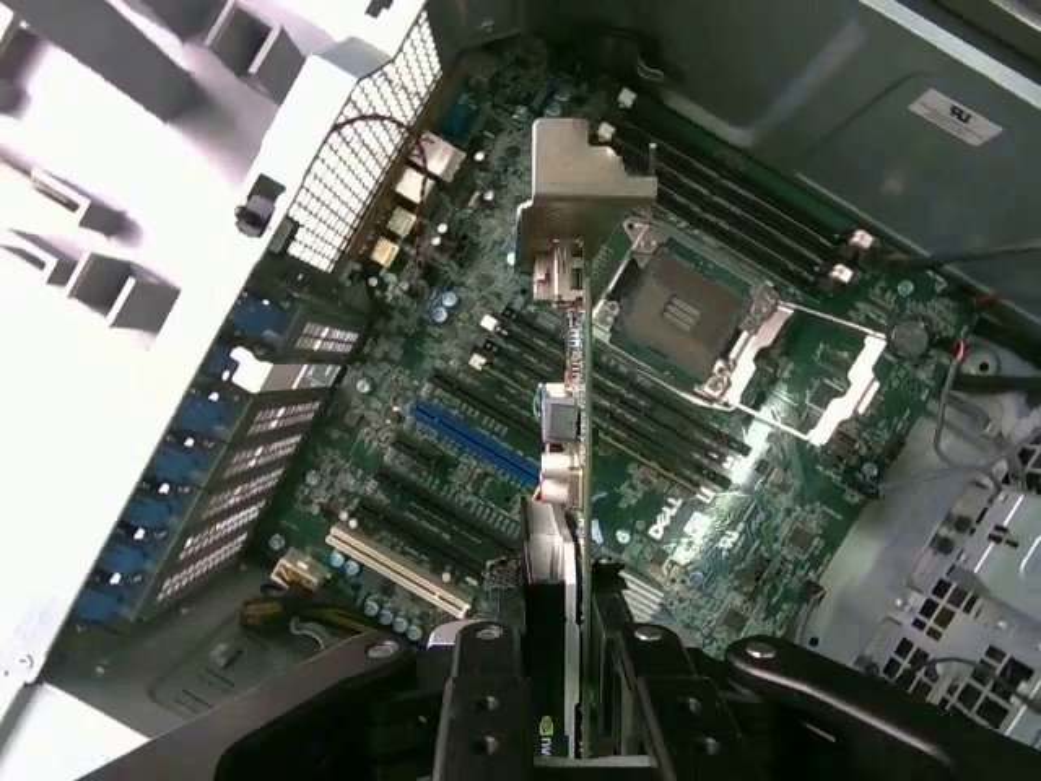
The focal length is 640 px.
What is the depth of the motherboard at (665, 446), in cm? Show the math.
Real span ≈ 30.5 cm
Opposite edges: (347, 266), (838, 545)
Span in pixels = √((838 - 347)² + (545 - 266)²) = 565 px
Distance from the camera = focal length × real span / span in pixels = 640 × 30.5 / 565 = 34.5 cm
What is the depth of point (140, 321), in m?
0.347
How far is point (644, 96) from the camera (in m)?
0.341
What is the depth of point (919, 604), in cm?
36.2
